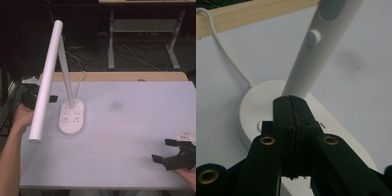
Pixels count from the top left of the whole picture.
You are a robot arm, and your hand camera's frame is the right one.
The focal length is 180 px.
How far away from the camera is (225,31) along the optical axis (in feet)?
0.980

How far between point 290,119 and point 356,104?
0.222m

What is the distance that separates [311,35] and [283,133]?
6.4 centimetres

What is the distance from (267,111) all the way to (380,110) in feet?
0.610

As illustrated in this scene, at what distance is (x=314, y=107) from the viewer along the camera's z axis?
22.4cm

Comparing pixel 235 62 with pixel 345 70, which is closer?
pixel 235 62

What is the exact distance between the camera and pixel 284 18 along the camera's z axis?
36.3cm

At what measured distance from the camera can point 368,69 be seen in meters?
0.344

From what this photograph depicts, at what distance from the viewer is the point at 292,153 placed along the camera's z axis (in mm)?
81

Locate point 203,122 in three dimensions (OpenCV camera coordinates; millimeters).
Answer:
(-108, 29, 204)

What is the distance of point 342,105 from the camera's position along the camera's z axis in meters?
0.280

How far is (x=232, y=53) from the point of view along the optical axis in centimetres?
27.6

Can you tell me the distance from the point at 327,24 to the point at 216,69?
19.4cm

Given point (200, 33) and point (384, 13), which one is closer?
point (200, 33)

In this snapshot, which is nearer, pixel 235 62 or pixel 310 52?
pixel 310 52

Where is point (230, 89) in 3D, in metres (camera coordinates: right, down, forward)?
(-0.086, -0.011, 0.239)

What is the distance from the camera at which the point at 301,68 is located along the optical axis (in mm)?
137

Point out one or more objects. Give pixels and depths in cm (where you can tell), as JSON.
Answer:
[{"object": "small round knob", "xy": [313, 37], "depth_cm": 11.2}, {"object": "white cord", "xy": [230, 59]}, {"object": "lamp stem", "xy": [315, 52], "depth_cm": 12.2}]
